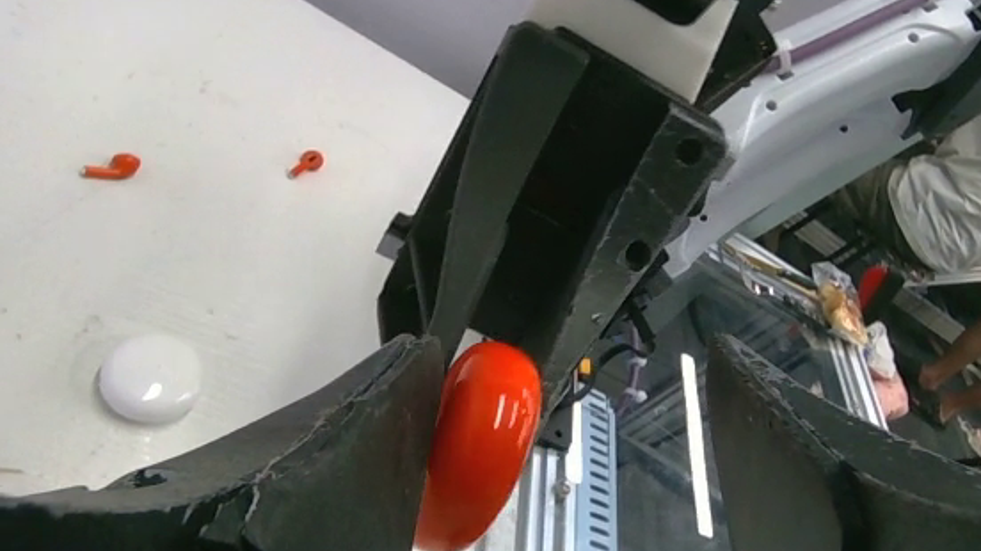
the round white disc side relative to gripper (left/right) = left
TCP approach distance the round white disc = 10.1 centimeters
